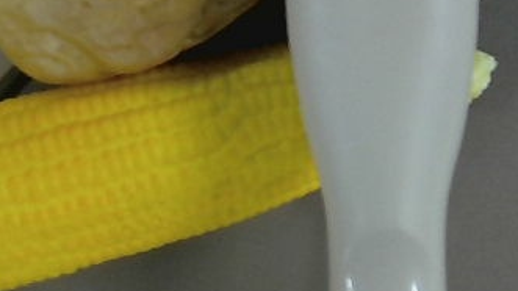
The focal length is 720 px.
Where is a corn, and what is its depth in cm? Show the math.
Position in the image: (47, 183)
Edge pixels: (37, 92), (83, 266)
Span in pixels = sqrt((83 - 37)**2 + (266 - 92)**2) = 180 px
Physical span ~ 4.6 cm
Depth = focal length * physical span / span in pixels = 720 * 4.6 / 180 = 18.4 cm
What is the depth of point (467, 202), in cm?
22.7
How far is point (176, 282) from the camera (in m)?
0.227
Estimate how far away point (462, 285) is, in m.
0.230
